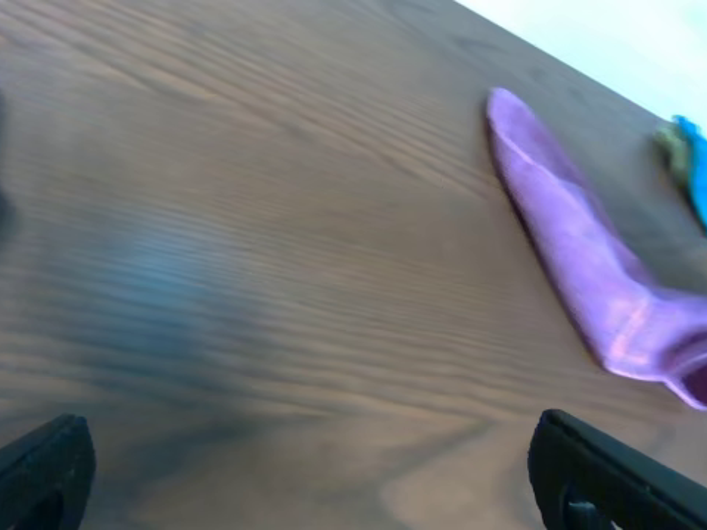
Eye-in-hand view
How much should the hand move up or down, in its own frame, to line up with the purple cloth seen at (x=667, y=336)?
Down by 120 millimeters.
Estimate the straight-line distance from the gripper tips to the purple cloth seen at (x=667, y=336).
Roughly 353 millimeters.
